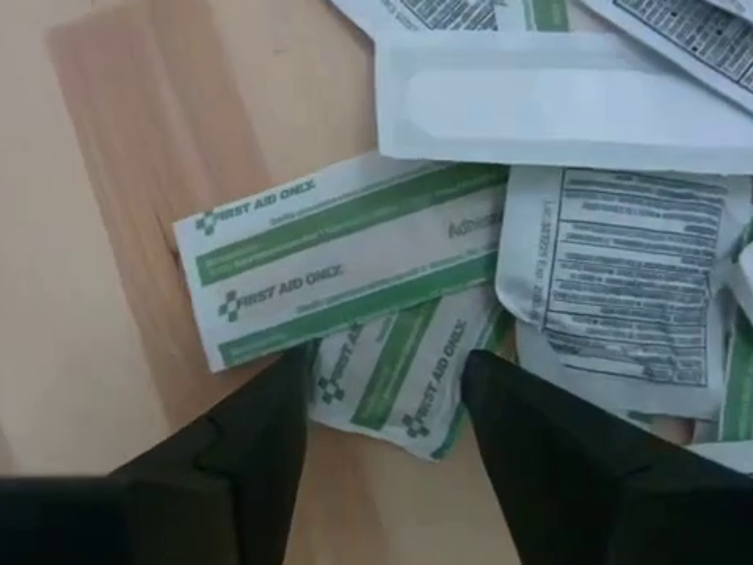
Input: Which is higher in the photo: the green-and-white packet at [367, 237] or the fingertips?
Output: In the photo, the green-and-white packet at [367, 237] appears higher than the fingertips.
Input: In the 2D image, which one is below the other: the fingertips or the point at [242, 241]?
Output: The fingertips appear below the point at [242, 241] in the 2D image.
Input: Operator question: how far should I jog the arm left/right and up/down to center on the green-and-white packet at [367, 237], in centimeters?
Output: 0.5 centimeters left and 2.7 centimeters up in the gripper's frame.
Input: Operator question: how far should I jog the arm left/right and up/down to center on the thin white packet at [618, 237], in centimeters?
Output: 4.5 centimeters right and 2.9 centimeters up in the gripper's frame.
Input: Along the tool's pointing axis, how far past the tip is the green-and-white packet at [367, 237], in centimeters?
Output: The green-and-white packet at [367, 237] is 1.0 centimeters ahead.
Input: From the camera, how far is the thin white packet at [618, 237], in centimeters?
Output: About 10.1 centimeters from the camera.
